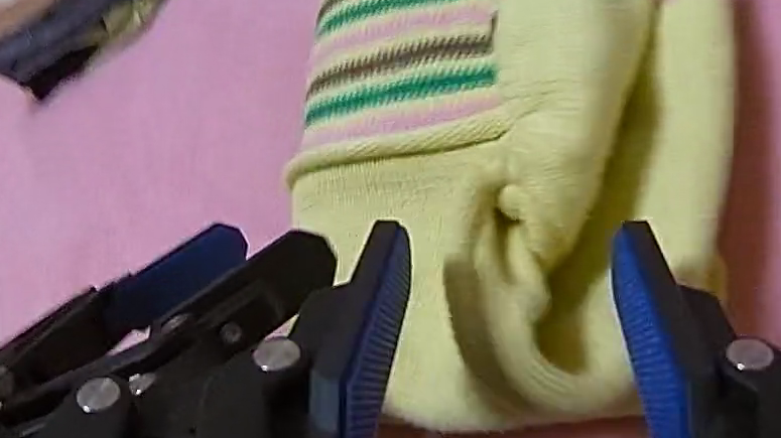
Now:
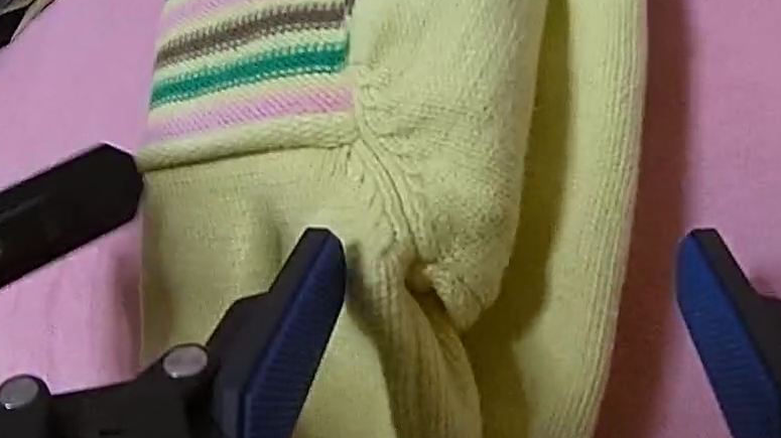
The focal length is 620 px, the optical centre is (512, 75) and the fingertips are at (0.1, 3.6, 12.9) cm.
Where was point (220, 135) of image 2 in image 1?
[381, 139]
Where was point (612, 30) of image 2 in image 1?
[703, 61]
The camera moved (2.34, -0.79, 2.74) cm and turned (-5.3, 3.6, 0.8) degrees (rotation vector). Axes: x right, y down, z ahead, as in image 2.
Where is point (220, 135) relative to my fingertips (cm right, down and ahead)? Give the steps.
Match in image 1: (381, 139)
Lens distortion: too large to triangulate
Estimated depth: about 15.1 cm
Right of the camera: about -7.8 cm
Down from the camera: about 1.6 cm
Offset = (right, down, depth) - fingertips = (-7.8, 1.6, 15.1) - (0.1, 3.6, 12.9) = (-7.9, -2.0, 2.2) cm
Is that point where the fingertips would close? no
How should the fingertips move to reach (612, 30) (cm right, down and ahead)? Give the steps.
Match in image 1: (703, 61)
Lens distortion: too large to triangulate
Estimated depth: about 14.7 cm
Right of the camera = (x - centre x) * depth / focal length = (612 - 512) * 14.7 / 620 = 2.4 cm
Down from the camera = (y - centre y) * depth / focal length = (30 - 75) * 14.7 / 620 = -1.1 cm
Offset = (right, down, depth) - fingertips = (2.4, -1.1, 14.7) - (0.1, 3.6, 12.9) = (2.3, -4.7, 1.8) cm
Is that point where the fingertips would close? no
